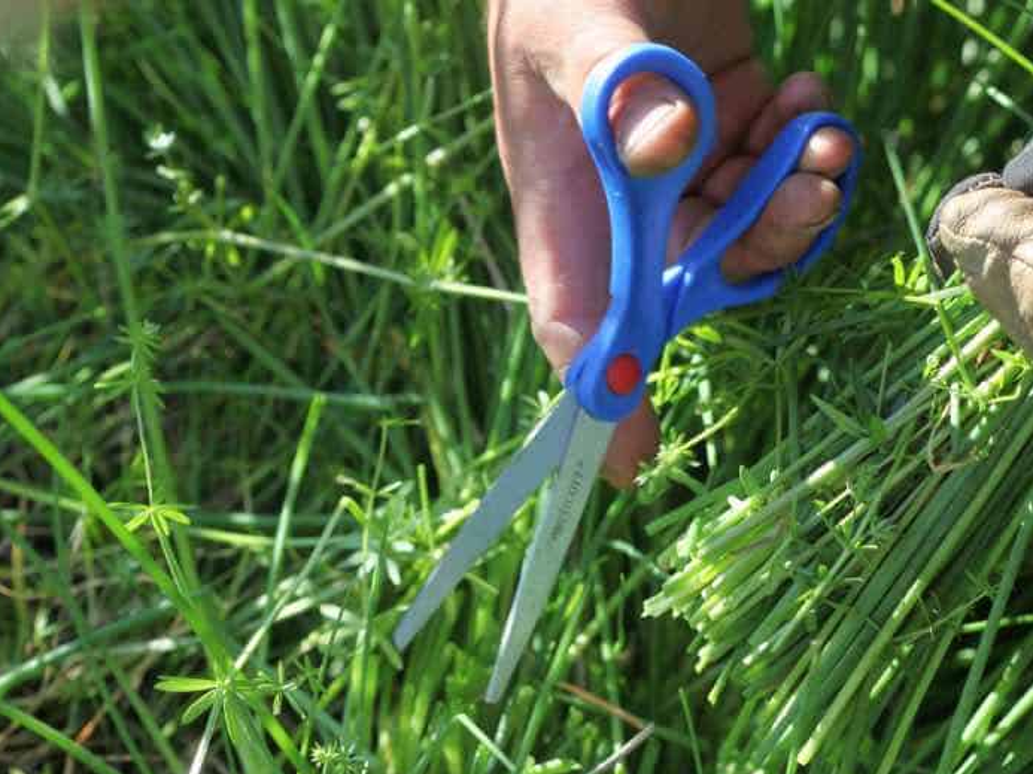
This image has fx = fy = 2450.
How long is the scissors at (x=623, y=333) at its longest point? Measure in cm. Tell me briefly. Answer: Measured along its longest side, the scissors at (x=623, y=333) is about 19.6 cm.
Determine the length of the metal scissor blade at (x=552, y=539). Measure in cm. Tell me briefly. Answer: The object referred to as the metal scissor blade at (x=552, y=539) is roughly 8.9 cm long.
